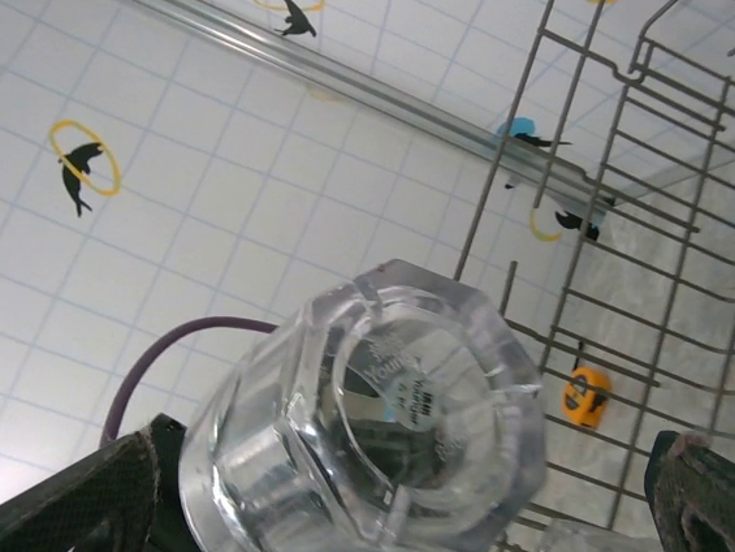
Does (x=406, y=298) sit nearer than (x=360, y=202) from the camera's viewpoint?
Yes

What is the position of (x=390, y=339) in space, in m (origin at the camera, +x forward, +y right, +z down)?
(0.115, 0.005, 0.014)

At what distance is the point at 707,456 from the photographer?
7.6 centimetres

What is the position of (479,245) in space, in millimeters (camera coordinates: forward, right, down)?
(719, 160, -44)

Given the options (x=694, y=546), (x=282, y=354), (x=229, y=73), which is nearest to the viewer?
(x=694, y=546)

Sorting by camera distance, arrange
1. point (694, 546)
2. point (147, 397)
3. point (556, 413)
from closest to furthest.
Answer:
1. point (694, 546)
2. point (556, 413)
3. point (147, 397)

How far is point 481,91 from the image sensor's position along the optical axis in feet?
2.020

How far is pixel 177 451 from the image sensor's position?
0.269 m

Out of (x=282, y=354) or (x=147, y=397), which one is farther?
(x=147, y=397)

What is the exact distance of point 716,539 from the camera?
7.8 cm

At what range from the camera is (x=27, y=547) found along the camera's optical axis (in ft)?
0.217

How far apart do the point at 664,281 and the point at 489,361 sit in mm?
469

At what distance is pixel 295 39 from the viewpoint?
0.671 metres

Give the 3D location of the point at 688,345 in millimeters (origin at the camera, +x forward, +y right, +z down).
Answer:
(436, 285, 62)

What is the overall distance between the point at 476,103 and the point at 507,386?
58.9cm

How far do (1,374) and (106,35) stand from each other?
1.474ft

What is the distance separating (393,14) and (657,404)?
0.472m

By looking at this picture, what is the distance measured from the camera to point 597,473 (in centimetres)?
48.7

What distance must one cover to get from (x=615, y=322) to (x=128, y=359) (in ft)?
1.934

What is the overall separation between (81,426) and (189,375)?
0.141 metres

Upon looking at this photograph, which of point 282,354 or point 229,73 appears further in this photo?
point 229,73

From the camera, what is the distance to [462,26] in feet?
1.710

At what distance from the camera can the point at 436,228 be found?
71.3cm
